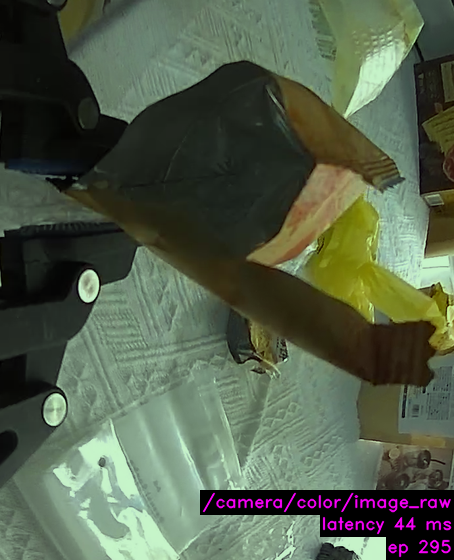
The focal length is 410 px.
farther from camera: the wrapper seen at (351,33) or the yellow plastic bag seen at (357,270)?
The yellow plastic bag is more distant.
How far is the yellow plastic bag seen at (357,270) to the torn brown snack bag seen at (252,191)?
Roughly 275 mm in a straight line.
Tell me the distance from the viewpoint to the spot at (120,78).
About 214 mm.
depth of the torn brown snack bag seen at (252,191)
That's 68 mm.
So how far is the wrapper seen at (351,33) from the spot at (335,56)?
About 18 mm, straight-line.
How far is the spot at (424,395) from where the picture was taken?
Close to 393 mm.
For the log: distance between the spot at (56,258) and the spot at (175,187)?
Approximately 29 mm.
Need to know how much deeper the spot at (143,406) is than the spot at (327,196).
Around 148 mm, I think.
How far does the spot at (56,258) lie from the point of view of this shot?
Maybe 77 mm.
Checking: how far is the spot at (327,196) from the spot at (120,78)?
It comes to 192 mm.
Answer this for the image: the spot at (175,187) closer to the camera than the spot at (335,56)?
Yep.
